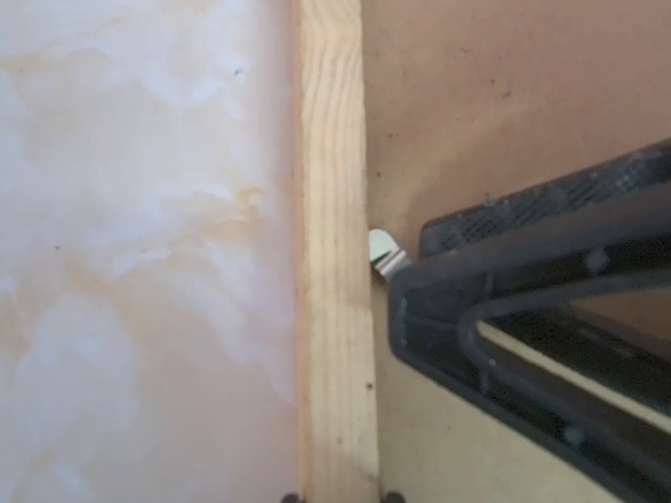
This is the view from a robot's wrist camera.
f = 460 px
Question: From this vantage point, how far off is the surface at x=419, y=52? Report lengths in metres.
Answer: 0.116 metres.

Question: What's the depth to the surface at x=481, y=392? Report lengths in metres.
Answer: 0.073 metres.

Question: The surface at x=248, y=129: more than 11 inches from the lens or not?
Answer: No.

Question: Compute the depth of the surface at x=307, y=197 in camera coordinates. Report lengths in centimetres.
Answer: 9.5 centimetres.

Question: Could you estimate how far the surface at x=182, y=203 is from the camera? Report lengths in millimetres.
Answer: 110 millimetres.

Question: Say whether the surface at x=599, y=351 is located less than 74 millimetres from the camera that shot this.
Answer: No.

